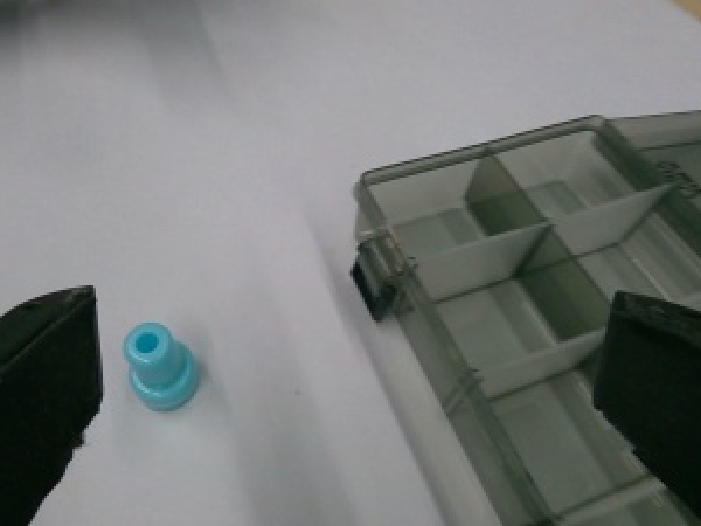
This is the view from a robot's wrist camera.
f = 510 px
The depth of the box at (550, 300) is 230 millimetres.
The z-distance from the camera to the surface at (655, 417) is 78 millimetres.
Comparing how far the surface at (192, 136) and the surface at (498, 410) are from the camera, the farther is the surface at (192, 136).
Comparing how far the surface at (258, 216) and the surface at (120, 87) are from the camera, the nearer is the surface at (258, 216).
The straight-line distance between the box at (550, 300) and the surface at (258, 216) is 142 millimetres.
In the real scene, the surface at (192, 136) and the surface at (634, 61) are separated by 297 millimetres, point to point.
From where the picture was taken, the surface at (85, 503) is about 176 millimetres away.
